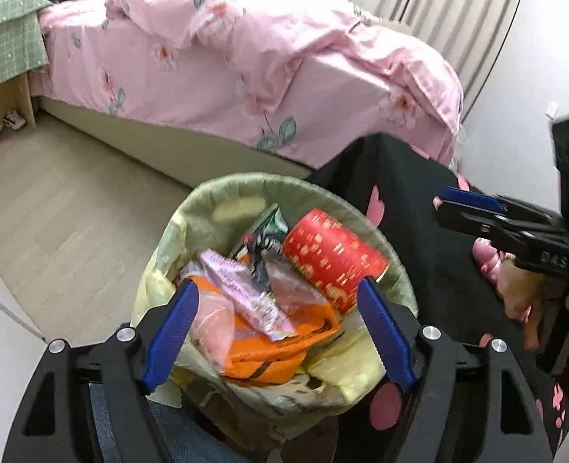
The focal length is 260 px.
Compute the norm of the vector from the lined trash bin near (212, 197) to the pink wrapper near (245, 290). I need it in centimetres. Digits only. 8.9
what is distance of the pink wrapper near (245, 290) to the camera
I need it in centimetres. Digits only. 19.6
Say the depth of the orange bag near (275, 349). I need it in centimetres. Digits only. 15.9
